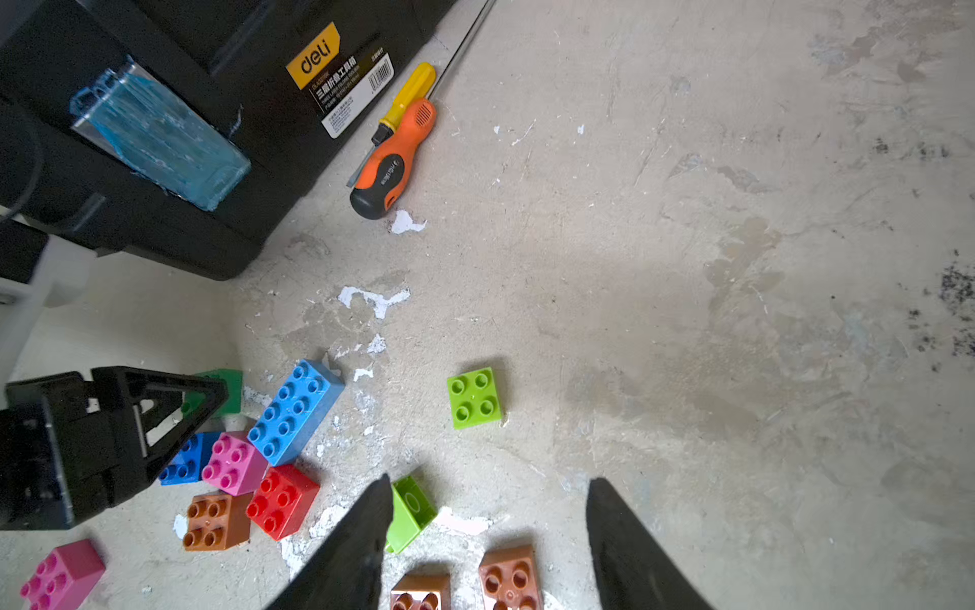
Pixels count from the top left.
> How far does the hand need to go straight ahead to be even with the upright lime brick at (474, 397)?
114 millimetres forward.
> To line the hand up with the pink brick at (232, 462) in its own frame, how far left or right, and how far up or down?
179 millimetres left / 112 millimetres down.
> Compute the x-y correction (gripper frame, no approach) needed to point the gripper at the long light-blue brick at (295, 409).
135 millimetres left / 81 millimetres down.
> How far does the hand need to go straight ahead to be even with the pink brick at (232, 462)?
104 millimetres forward.
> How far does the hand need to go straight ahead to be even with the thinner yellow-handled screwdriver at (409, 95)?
290 millimetres forward.
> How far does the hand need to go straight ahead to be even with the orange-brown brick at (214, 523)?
82 millimetres forward.
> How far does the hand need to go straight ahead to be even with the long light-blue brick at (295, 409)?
120 millimetres forward.
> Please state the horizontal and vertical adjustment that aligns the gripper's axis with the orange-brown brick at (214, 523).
186 millimetres left / 141 millimetres down.
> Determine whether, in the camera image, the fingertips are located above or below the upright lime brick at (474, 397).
Below.
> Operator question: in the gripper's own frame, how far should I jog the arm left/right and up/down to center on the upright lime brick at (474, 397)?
9 millimetres left / 64 millimetres down.
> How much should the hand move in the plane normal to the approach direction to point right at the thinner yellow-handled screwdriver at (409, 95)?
71 millimetres left / 106 millimetres up.
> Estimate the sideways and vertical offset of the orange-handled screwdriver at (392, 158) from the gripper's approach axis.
76 millimetres left / 62 millimetres up.
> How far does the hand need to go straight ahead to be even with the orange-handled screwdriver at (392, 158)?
229 millimetres forward.
